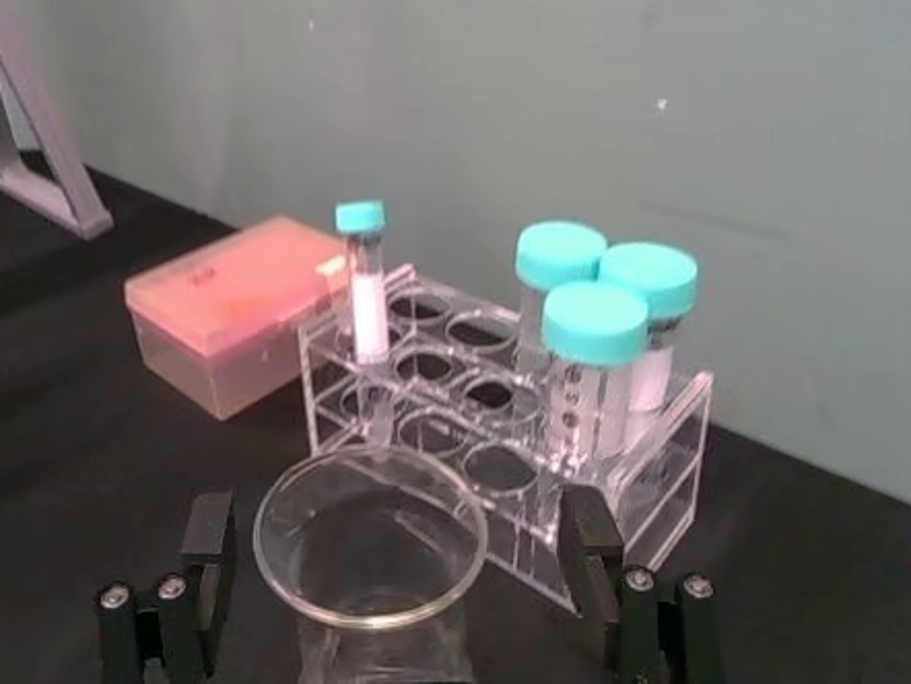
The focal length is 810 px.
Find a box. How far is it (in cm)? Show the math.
Location: (219, 310)
Edge pixels: (147, 361), (327, 284)
Apparent size = √((327 - 147)² + (361 - 284)²) = 196 px
Physical size ≈ 11.2 cm
Distance = focal length · physical size / apparent size = 810 · 11.2 / 196 = 46.3 cm
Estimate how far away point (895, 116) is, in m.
0.542
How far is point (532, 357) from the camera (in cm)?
32.8
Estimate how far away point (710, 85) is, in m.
0.622
